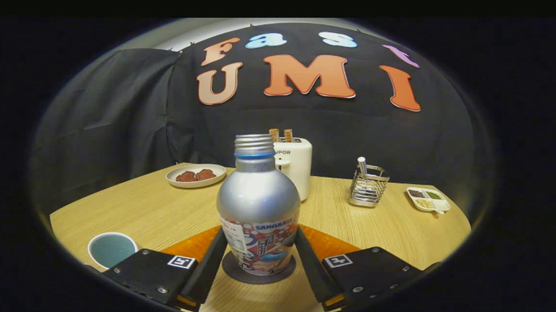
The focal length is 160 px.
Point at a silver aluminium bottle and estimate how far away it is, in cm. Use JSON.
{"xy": [257, 196], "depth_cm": 10.1}
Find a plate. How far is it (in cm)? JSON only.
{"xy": [196, 184], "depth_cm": 46.3}
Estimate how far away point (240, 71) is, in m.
0.639
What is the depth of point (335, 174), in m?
0.652
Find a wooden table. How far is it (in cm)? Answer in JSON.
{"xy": [144, 206], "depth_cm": 34.5}
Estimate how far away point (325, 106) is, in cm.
56.1
